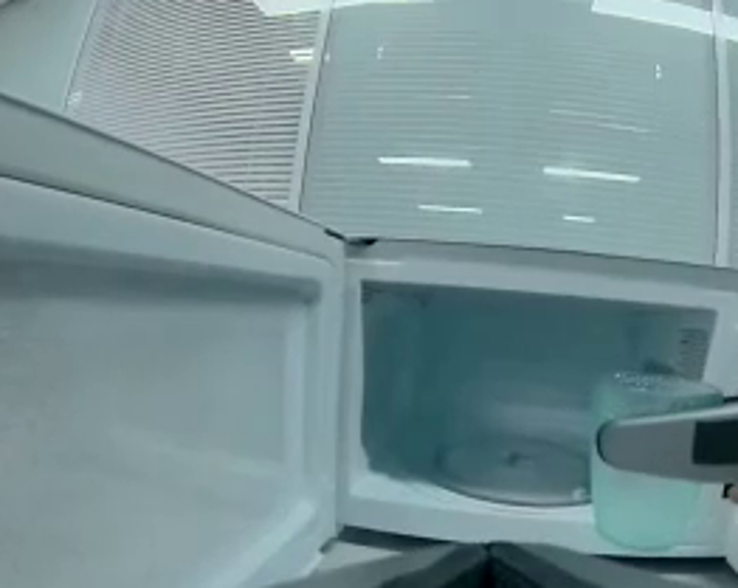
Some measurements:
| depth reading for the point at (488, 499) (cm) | 31 |
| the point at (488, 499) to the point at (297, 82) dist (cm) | 119 |
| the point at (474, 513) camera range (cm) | 30 |
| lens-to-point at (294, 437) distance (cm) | 28 |
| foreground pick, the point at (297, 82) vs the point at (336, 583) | point at (336, 583) |
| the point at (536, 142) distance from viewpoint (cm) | 96 |
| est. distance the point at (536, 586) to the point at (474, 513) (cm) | 25 |
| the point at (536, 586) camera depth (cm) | 7 |
